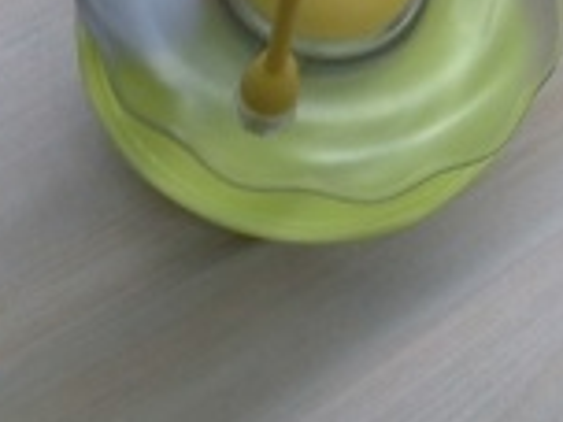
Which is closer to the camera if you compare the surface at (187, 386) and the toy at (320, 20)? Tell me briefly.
Should be the toy at (320, 20).
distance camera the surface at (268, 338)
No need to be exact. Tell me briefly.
Its depth is about 181 mm.
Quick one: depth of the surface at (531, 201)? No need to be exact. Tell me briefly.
198 mm.
